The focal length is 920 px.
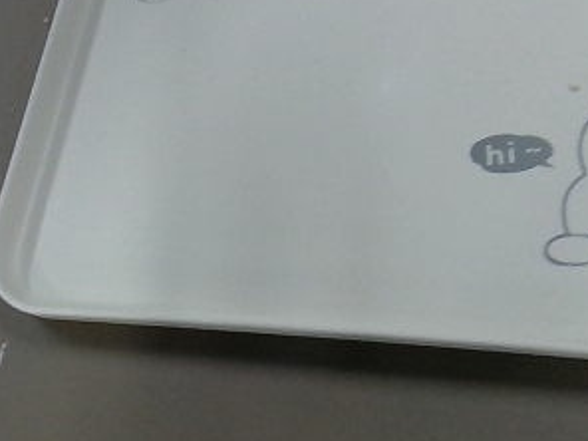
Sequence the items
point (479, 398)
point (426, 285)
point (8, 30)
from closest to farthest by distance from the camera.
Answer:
point (479, 398) < point (426, 285) < point (8, 30)

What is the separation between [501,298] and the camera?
1.041 feet

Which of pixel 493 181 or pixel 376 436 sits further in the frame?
pixel 493 181

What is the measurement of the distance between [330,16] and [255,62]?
0.119ft

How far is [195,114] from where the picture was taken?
0.390 metres

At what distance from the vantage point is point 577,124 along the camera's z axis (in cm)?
34.1

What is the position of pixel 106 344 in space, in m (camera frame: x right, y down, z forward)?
(-0.073, 0.048, 0.351)

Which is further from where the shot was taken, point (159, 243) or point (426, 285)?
point (159, 243)

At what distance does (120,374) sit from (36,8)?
0.650 ft

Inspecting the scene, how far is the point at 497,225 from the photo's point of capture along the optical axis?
33.0cm

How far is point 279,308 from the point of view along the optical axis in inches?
13.29

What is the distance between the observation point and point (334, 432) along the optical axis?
0.312m

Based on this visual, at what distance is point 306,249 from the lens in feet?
1.136

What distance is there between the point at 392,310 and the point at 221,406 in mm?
70

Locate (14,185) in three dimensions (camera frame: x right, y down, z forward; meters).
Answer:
(-0.118, -0.015, 0.386)

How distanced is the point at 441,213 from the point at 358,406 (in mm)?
77

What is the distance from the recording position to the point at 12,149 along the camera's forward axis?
410mm

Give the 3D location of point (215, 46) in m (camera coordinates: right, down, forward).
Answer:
(-0.034, -0.074, 0.404)

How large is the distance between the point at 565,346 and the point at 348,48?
0.154 meters

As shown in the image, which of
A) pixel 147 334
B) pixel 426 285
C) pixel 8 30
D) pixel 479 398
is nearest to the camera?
pixel 479 398

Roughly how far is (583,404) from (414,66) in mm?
148

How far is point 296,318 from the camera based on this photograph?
333 millimetres

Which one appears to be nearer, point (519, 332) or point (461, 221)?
point (519, 332)
